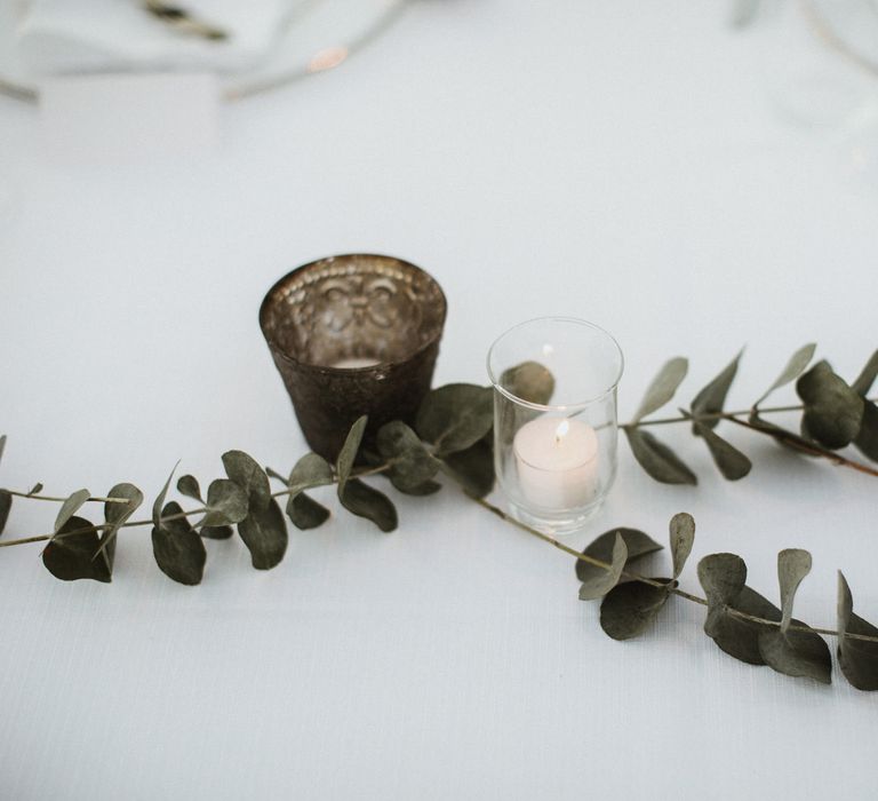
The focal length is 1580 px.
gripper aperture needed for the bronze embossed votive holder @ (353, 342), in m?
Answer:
Just about 0.09m.
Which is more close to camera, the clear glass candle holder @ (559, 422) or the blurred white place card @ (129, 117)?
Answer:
The clear glass candle holder is in front.
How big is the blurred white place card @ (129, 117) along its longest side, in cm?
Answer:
around 10cm
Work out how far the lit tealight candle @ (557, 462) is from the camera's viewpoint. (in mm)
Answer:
Maybe 622mm.
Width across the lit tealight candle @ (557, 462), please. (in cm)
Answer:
About 4cm, judging by the image.
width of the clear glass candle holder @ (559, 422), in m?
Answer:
About 0.05m, judging by the image.
